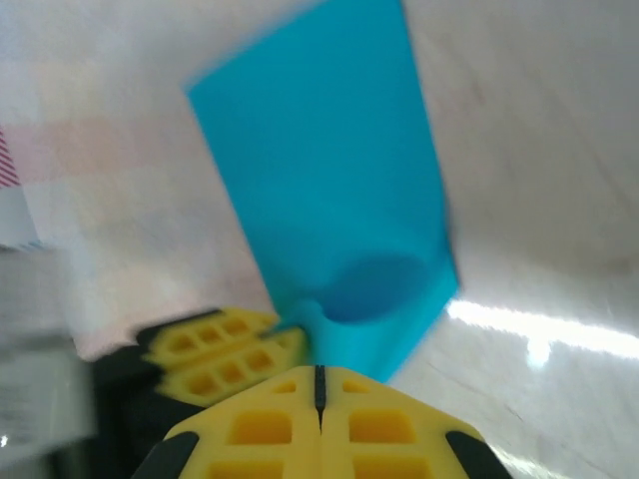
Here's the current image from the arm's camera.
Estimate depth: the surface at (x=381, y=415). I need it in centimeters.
about 6.9 centimeters
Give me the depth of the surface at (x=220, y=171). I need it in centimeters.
about 19.3 centimeters
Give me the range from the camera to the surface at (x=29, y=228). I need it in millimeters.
about 575 millimeters
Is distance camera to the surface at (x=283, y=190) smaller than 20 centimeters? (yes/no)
yes
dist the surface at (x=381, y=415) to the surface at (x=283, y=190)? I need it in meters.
about 0.112 meters
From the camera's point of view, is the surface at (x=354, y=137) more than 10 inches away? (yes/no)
no
